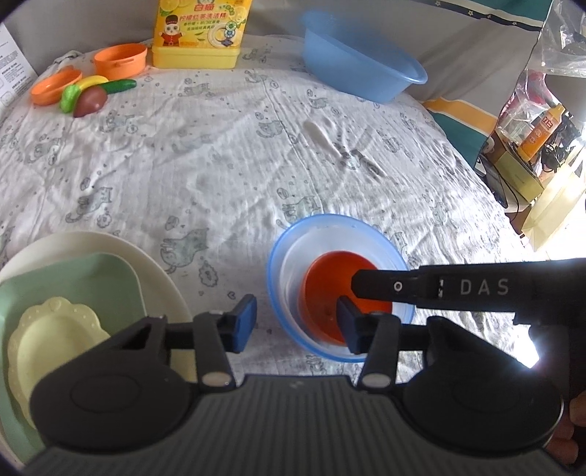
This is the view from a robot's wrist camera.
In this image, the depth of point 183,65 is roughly 349 mm.
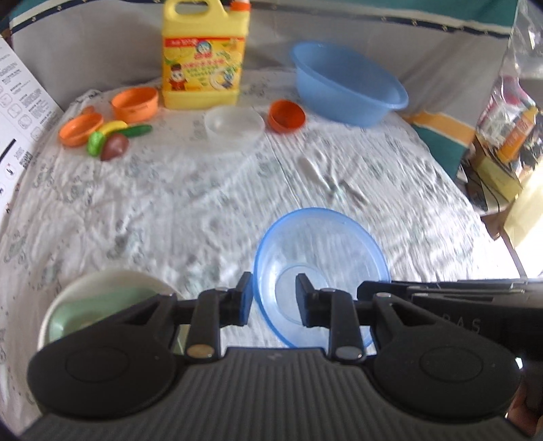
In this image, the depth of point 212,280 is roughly 244 mm.
